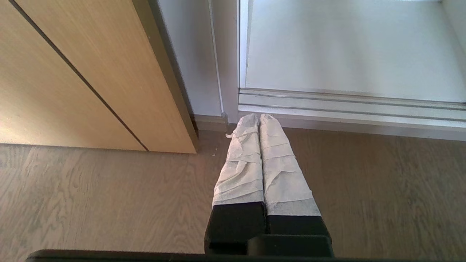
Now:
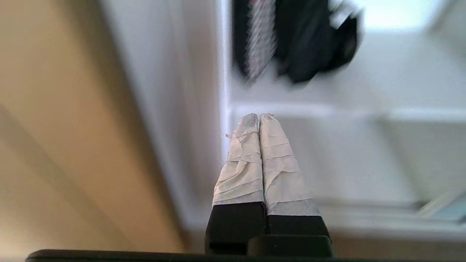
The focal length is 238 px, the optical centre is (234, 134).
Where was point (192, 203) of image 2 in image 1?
[198, 75]
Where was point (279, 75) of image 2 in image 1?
out of view
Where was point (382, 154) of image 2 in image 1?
[433, 45]
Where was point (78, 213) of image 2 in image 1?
[48, 57]
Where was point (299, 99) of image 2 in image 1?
out of view
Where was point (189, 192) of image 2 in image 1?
[193, 56]
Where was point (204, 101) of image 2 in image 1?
out of view
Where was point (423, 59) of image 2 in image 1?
out of view
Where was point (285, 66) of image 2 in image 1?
out of view
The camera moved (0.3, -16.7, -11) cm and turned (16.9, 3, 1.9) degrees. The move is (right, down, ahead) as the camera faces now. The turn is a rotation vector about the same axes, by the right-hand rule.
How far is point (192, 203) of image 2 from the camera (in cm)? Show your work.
In image 1: (198, 75)
Lens distortion: small
With the camera's turn undone = (198, 75) rotated by (-16.9, -3, -1.9) degrees = (185, 148)
Parallax in y = 148 − 203 = -55 px
Pixels from centre = 148 − 134 = 14 px
Depth = (focal length × move down − pixels from centre × move ahead) ÷ parallax = (238 × (-16.7) − 14 × (-11)) ÷ (-55) = (-3974.6 − (-154)) ÷ (-55) = -3820.6 ÷ (-55) = 69.5 cm
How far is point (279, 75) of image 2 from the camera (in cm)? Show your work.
In image 1: out of view, so can't triangulate
Estimated depth ≈ 63.2 cm
